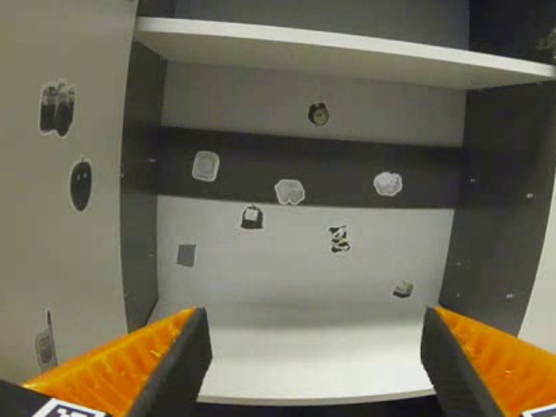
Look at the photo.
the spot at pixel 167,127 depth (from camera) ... 66.9 centimetres
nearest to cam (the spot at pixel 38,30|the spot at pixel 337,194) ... the spot at pixel 38,30
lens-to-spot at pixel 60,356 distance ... 25.3 centimetres
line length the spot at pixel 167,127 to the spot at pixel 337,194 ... 29.9 centimetres
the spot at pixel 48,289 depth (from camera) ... 24.3 centimetres
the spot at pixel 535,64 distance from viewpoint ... 36.6 centimetres
